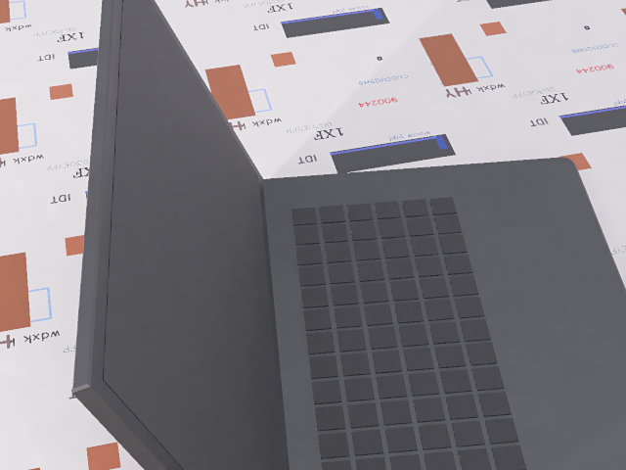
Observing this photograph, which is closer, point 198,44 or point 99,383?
point 99,383

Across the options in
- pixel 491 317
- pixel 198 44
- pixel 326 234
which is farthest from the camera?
pixel 198 44

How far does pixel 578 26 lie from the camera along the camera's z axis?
3.156ft

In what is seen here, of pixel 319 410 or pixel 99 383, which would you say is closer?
pixel 99 383

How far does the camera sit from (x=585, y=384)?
671mm

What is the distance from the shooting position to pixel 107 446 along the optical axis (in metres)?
0.660

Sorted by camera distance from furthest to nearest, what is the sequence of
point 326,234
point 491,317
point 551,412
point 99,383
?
point 326,234 > point 491,317 > point 551,412 > point 99,383

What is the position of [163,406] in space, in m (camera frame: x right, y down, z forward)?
(-0.064, 0.073, 0.492)

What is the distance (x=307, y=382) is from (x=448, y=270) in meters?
0.127

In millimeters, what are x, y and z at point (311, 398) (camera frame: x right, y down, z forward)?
(-1, 94, 667)

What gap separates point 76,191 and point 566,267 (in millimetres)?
346

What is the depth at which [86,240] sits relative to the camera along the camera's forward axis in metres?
0.492

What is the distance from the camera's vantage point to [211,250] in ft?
2.084

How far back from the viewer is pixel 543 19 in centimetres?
97.2

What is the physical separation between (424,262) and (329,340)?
0.296 ft

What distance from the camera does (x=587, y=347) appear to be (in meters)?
0.691

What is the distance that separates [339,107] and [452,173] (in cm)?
12.3

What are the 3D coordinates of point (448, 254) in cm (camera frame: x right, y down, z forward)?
(8.9, 1.2, 75.1)

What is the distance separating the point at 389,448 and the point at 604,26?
480 mm

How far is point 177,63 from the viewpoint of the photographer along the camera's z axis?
70.3cm

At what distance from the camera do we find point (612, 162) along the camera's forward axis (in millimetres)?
834

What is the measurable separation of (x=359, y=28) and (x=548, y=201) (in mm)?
263

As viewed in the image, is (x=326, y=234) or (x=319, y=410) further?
(x=326, y=234)
